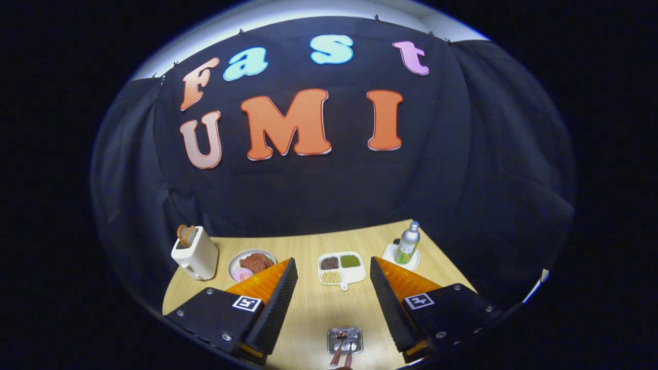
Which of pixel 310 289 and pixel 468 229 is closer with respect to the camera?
pixel 310 289

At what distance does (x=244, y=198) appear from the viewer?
0.68m

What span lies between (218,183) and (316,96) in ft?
1.94

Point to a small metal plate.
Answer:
(345, 340)

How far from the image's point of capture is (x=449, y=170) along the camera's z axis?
0.67 meters

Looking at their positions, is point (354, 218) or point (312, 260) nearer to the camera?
point (312, 260)

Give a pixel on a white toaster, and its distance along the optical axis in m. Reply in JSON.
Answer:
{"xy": [195, 253], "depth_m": 0.389}

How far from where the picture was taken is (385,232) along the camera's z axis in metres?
0.66

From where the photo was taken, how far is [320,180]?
663 mm

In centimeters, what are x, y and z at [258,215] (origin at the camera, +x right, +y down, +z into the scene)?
(-34.1, 12.3, 71.9)

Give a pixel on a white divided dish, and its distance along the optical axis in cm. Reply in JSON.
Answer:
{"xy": [341, 269], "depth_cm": 48.8}

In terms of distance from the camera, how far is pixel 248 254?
567 millimetres

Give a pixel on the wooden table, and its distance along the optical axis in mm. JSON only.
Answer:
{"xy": [308, 308], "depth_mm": 352}

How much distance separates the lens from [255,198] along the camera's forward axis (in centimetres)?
68.0

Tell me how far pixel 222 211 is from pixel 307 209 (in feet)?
1.44

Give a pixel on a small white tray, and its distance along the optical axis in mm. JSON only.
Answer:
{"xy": [391, 253], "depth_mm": 531}

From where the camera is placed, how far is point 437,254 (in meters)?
0.48

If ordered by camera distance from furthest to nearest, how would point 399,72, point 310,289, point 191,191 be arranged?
point 191,191
point 399,72
point 310,289

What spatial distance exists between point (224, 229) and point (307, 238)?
1.574ft

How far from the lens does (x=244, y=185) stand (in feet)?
2.14

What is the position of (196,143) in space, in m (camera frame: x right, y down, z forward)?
(-0.616, -0.249, 0.543)

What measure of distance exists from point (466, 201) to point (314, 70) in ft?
3.24
